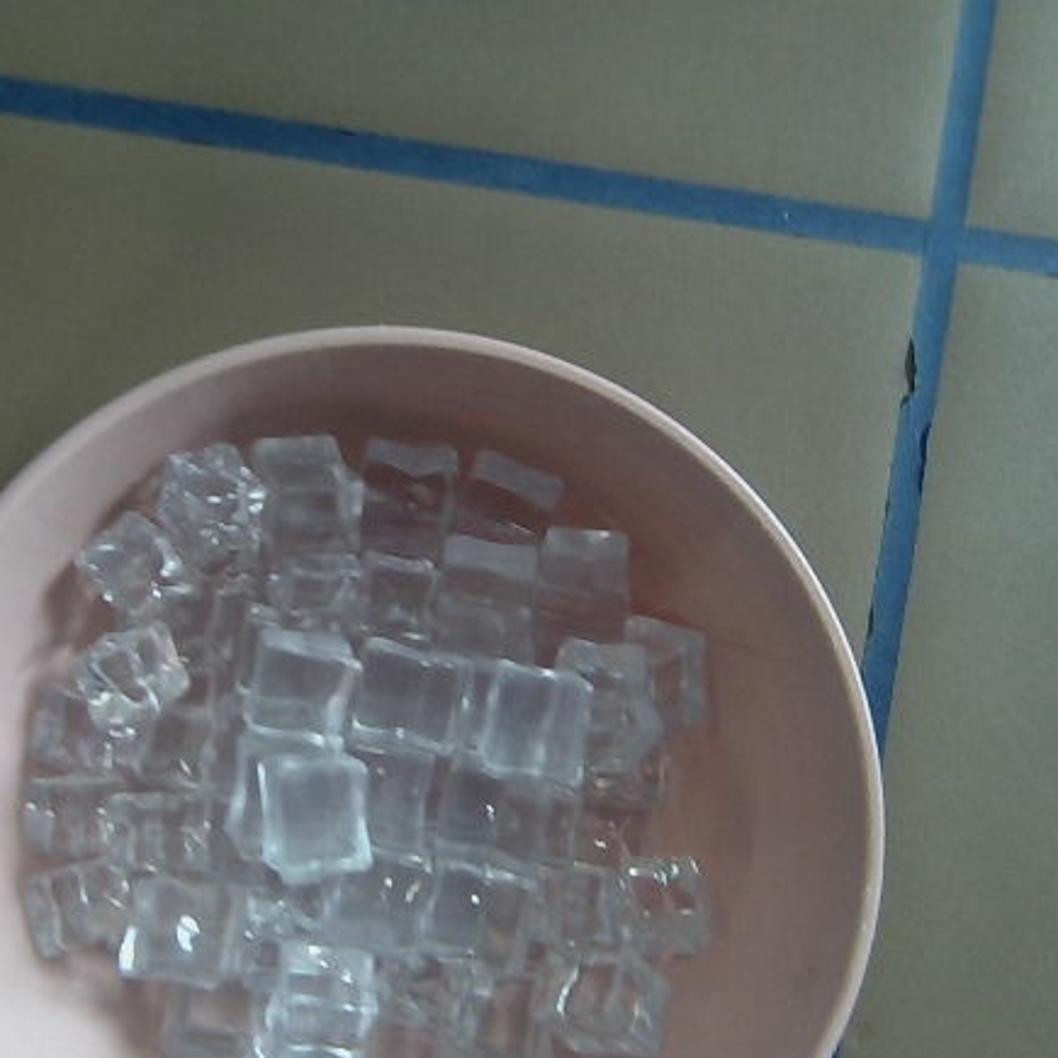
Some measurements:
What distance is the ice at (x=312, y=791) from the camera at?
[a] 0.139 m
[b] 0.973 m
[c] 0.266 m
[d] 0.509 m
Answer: c
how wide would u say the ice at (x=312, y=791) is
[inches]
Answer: 0.9 in
